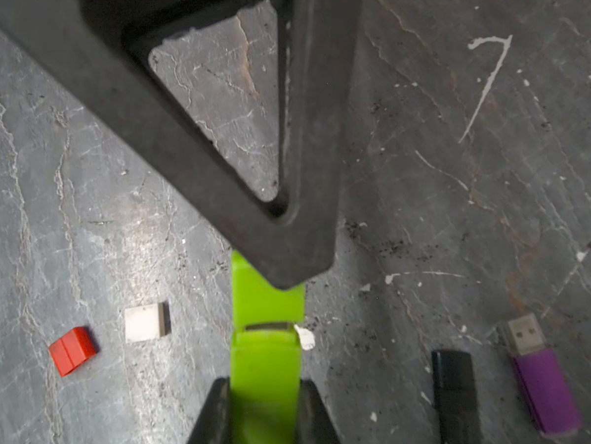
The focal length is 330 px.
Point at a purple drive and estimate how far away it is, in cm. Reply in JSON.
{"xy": [542, 384], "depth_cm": 15.0}
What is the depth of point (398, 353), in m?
0.164
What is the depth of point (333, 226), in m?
0.075
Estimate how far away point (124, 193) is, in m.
0.190
